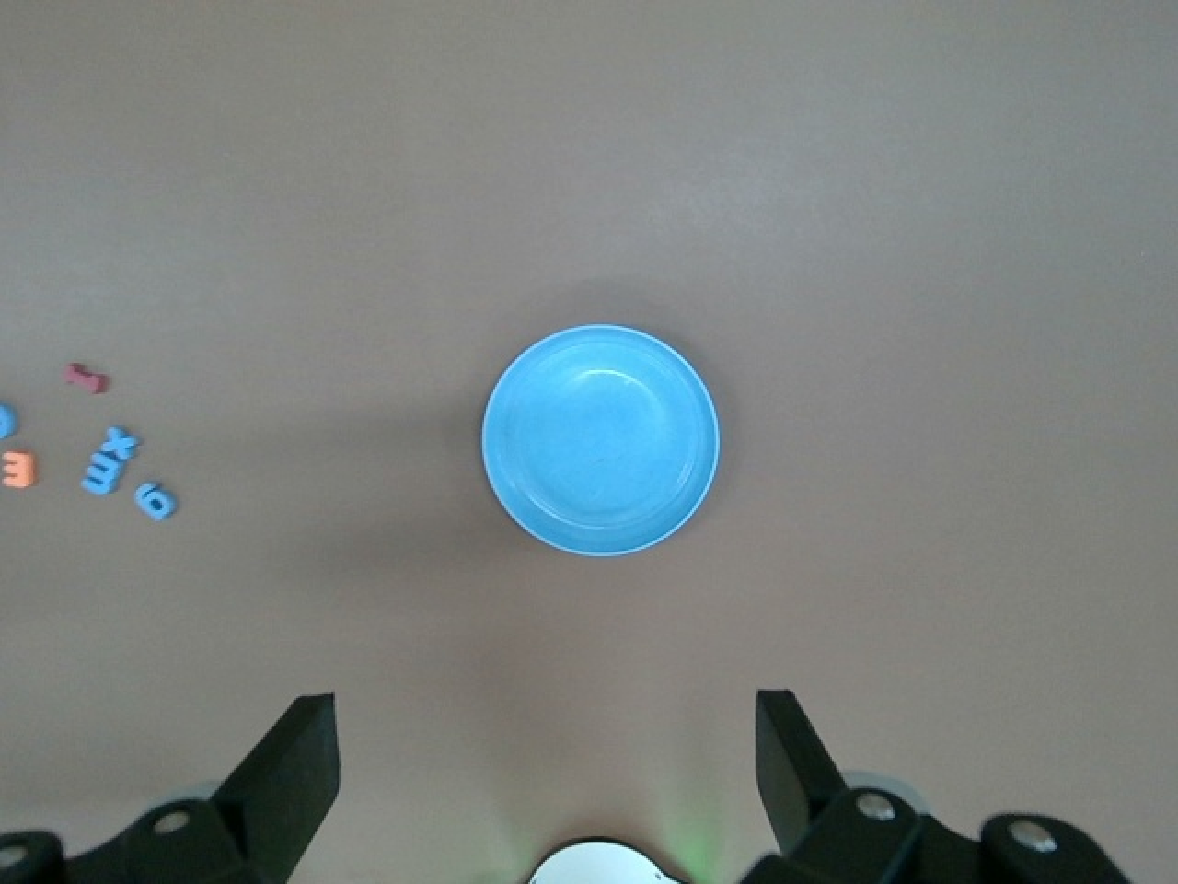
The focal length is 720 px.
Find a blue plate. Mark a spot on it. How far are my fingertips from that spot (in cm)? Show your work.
Where the fingertips would meet: at (546, 704), depth ≈ 16.4 cm
Blue plate: at (599, 424), depth ≈ 61.2 cm
Forward = object depth - fingertip depth = 61.2 - 16.4 = 44.8 cm
Right of the fingertips ≈ 1.6 cm
Down from the fingertips ≈ -7.7 cm
Total distance = sqrt(forward^2 + right^2 + down^2) = sqrt(44.8^2 + 1.6^2 + (-7.7)^2) = 45.5 cm
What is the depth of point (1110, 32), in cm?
53.4
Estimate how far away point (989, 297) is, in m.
0.580
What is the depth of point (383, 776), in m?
0.702
